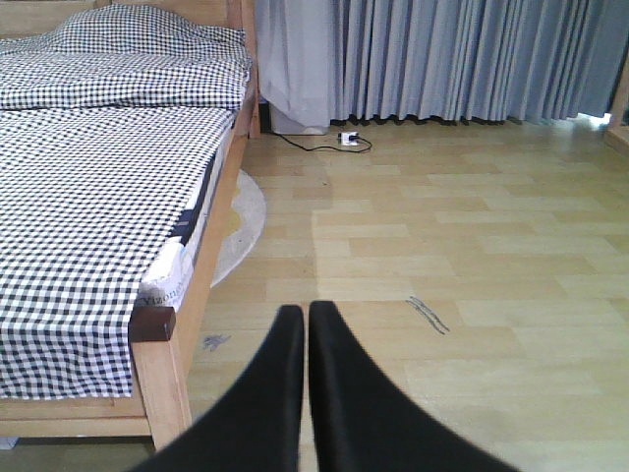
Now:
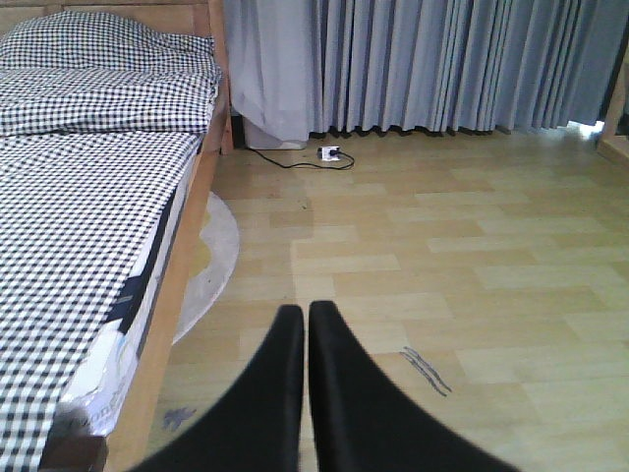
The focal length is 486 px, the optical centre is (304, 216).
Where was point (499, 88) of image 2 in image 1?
[511, 80]
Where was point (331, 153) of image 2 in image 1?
[350, 138]
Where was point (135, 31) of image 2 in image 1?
[175, 23]
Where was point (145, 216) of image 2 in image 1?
[194, 169]
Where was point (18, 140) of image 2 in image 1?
[81, 111]
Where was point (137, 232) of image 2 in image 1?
[187, 179]
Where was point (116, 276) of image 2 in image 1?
[174, 208]
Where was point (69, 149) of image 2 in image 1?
[125, 119]
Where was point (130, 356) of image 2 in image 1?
[189, 262]
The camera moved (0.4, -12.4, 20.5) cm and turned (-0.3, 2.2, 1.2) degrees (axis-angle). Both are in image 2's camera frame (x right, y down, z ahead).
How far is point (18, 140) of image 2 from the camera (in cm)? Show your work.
Match in image 1: (81, 111)
Lens distortion: small
With the camera's turn undone = (81, 111) rotated by (0.3, -2.2, -1.2) degrees = (55, 111)
Parallax in x = 55 − 18 = 37 px
Pixels from centre = 55 − 304 = -249 px
Depth = (focal length × move right − pixels from centre × move ahead) ÷ parallax = (486 × 0.4 − (-249) × 20.5) ÷ 37 = (194.4 − (-5104.5)) ÷ 37 = 5298.9 ÷ 37 = 143.2 cm
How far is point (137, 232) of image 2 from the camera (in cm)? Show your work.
Match in image 1: (187, 179)
Lens distortion: small
With the camera's turn undone = (187, 179) rotated by (0.3, -2.2, -1.2) degrees = (166, 179)
Parallax in y = 179 − 232 = -53 px
Pixels from centre = 179 − 216 = -37 px
Depth = (focal length × move down − pixels from centre × move ahead) ÷ parallax = (486 × (-12.4) − (-37) × 20.5) ÷ (-53) = (-6026.4 − (-758.5)) ÷ (-53) = -5267.9 ÷ (-53) = 99.4 cm
